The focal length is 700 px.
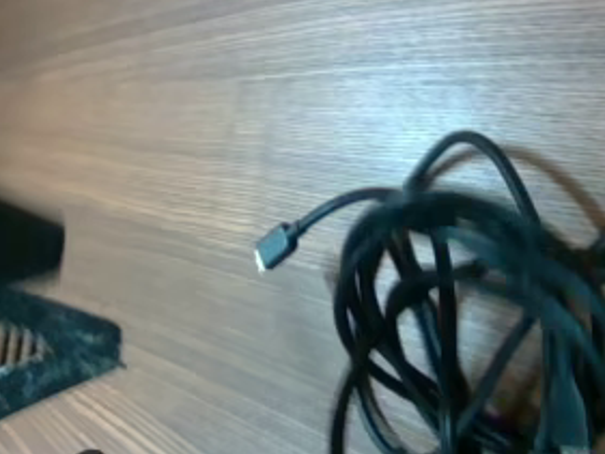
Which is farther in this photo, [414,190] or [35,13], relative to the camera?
[35,13]

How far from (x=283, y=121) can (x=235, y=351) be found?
13.5 cm

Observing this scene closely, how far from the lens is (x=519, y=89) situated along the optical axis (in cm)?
29.9

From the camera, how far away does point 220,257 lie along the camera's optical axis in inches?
16.72

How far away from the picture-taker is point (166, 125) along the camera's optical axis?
19.21 inches

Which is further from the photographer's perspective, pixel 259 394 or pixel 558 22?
pixel 259 394

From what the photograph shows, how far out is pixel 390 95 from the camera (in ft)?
1.150

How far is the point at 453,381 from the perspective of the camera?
0.283 m

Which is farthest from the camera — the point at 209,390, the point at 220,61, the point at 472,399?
the point at 220,61

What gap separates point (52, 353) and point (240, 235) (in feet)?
0.654

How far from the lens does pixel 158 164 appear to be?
1.604ft

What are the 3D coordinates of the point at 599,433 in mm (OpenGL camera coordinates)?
(107, -75, -246)

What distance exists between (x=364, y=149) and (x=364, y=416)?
0.132m

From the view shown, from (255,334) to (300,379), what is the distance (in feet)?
0.142

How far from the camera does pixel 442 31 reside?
33.4cm

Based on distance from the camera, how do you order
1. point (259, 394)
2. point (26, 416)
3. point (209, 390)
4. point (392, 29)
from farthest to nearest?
point (26, 416)
point (209, 390)
point (259, 394)
point (392, 29)

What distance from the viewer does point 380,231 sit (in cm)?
29.5

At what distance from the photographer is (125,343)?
0.482 m

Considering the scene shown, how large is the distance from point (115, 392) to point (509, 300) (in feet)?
0.986

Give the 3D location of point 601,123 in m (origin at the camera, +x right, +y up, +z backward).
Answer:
(0.118, 0.041, -0.271)

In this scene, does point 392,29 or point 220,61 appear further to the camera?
point 220,61

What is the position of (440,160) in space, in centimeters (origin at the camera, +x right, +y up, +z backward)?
(6.4, 3.1, -32.2)

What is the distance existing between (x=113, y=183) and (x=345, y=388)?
10.83 inches
